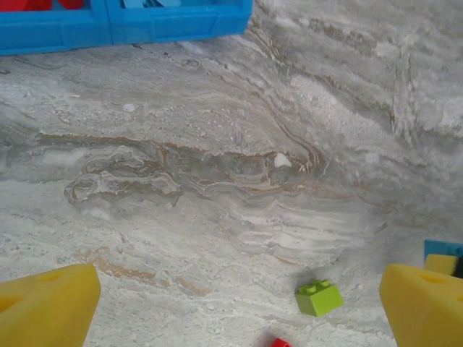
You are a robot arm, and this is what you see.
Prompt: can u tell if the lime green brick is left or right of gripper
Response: The answer is right.

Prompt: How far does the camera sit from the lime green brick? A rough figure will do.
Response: Approximately 26 centimeters.

